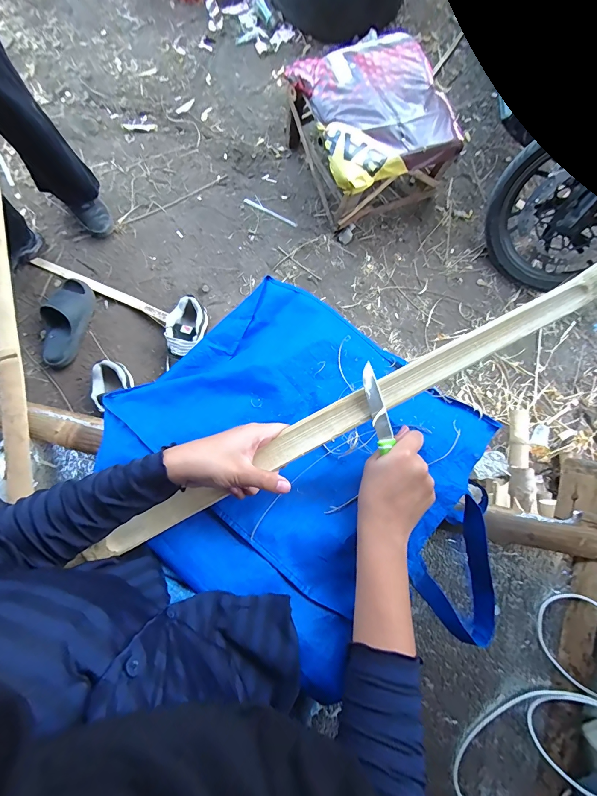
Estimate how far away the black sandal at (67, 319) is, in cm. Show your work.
Edges: (80, 281), (47, 366)
Physical size ~ 29.2 cm
Apparent size = sqrt((80 - 47)**2 + (366 - 281)**2) = 91 px
Focal length ~ 340 px
Depth = focal length * physical size / apparent size = 340 * 29.2 / 91 = 109.1 cm
